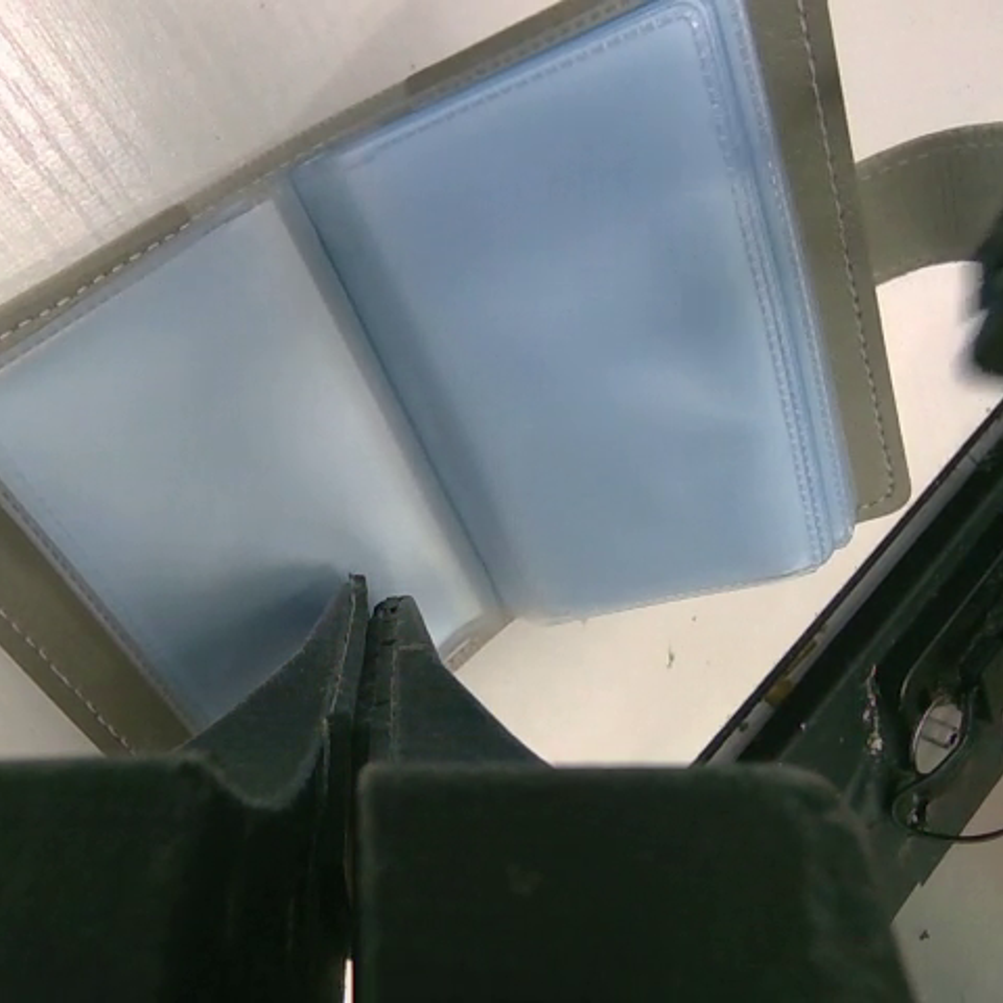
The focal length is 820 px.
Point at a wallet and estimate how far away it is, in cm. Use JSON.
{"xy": [519, 343], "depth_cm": 12.8}
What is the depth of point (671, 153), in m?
0.11
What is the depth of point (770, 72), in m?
0.11
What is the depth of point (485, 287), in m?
0.12
